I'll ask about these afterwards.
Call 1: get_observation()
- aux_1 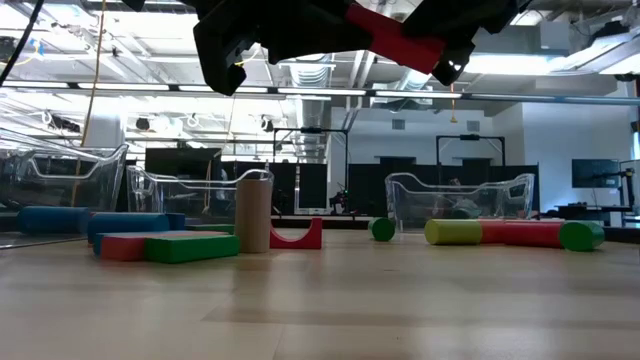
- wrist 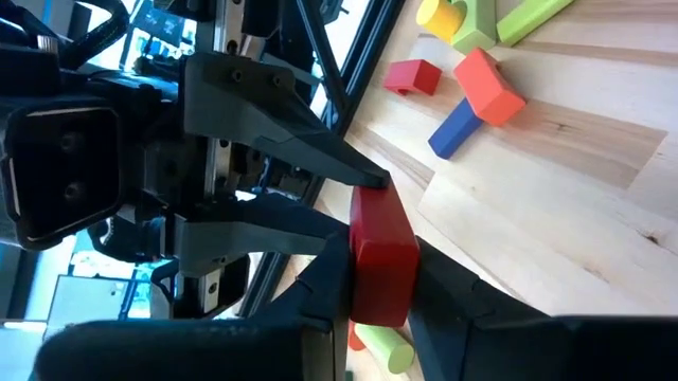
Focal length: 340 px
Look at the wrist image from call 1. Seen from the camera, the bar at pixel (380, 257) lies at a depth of 8.4 cm.
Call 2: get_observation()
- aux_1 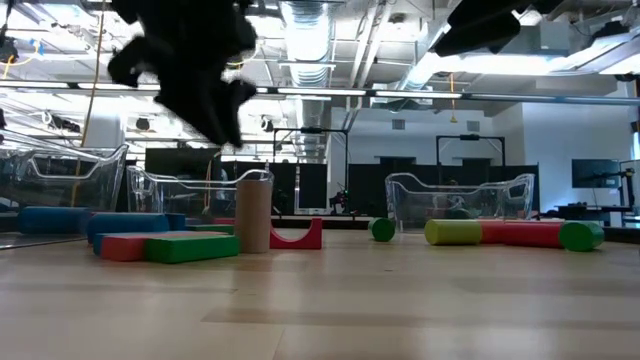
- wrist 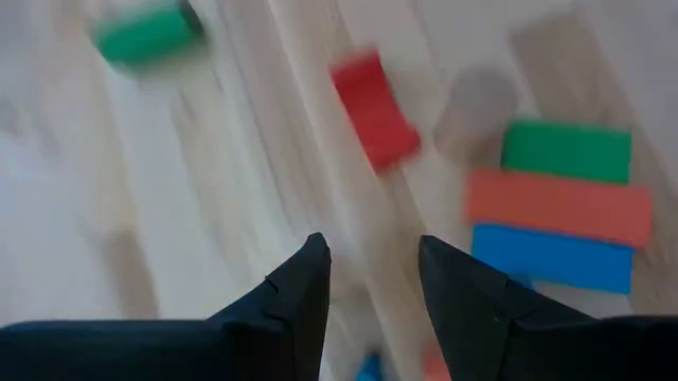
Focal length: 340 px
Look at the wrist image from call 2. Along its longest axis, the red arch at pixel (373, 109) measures 6.7 cm.
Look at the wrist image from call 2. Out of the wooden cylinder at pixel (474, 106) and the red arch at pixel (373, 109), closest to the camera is the wooden cylinder.
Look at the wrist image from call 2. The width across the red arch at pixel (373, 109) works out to 2.9 cm.
